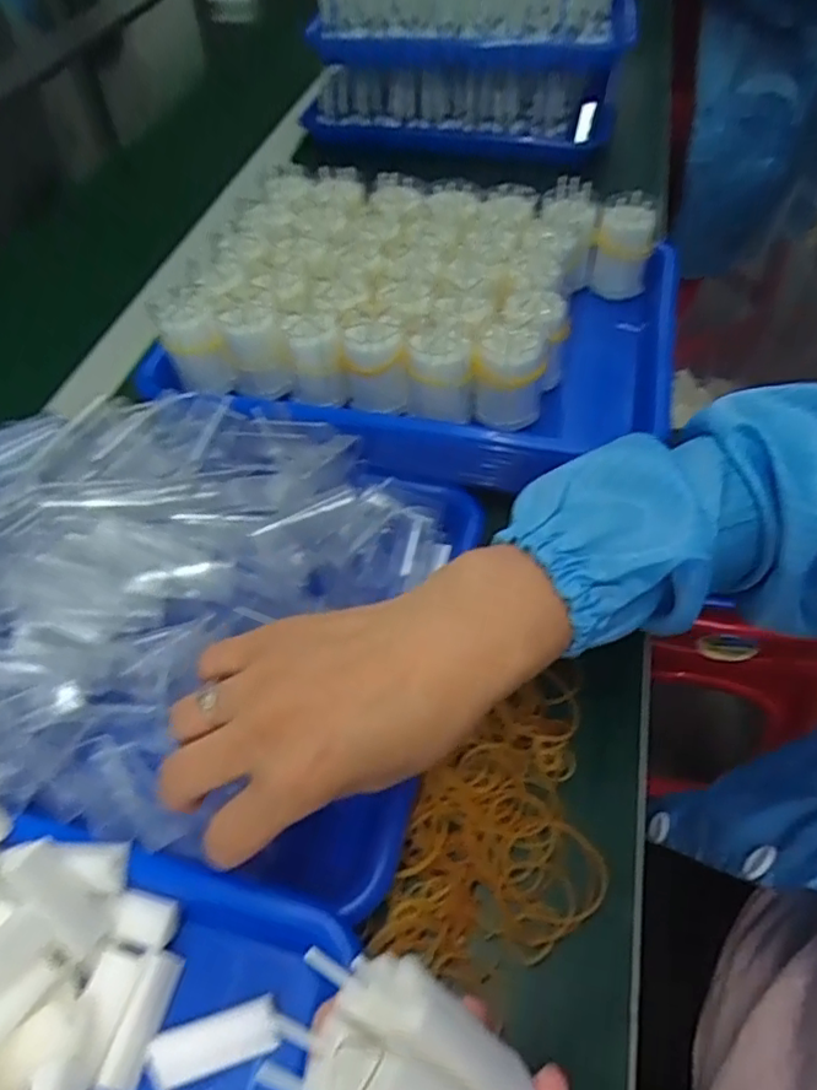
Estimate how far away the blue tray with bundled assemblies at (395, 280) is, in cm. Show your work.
Opposite edges: (158, 314), (673, 345)
Actual size ≈ 34.5 cm
Apparent size = √((673 − 158)² + (345 − 314)²) = 516 px
Focal length ≈ 710 px
Depth = focal length × actual size / apparent size = 710 × 34.5 / 516 = 47.5 cm
